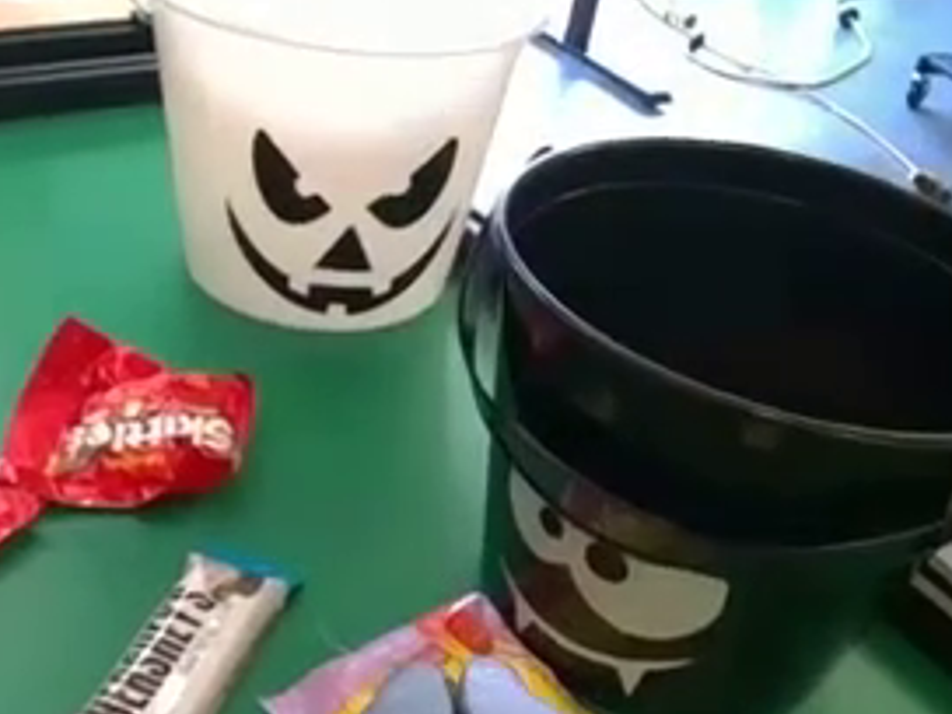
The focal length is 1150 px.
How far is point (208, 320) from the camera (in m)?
0.448
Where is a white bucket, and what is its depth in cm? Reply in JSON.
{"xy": [306, 204], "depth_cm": 40.6}
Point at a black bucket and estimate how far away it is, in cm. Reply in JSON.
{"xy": [789, 344], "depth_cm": 35.6}
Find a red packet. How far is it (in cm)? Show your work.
Pixel: (127, 439)
Edges: (22, 396), (237, 469)
Span in pixels = √((237 − 22)² + (469 − 396)²) = 227 px
Physical span ≈ 7.7 cm
Distance = focal length × physical span ÷ span in pixels = 1150 × 7.7 ÷ 227 = 39.0 cm
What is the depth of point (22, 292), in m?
0.448
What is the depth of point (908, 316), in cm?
32.8
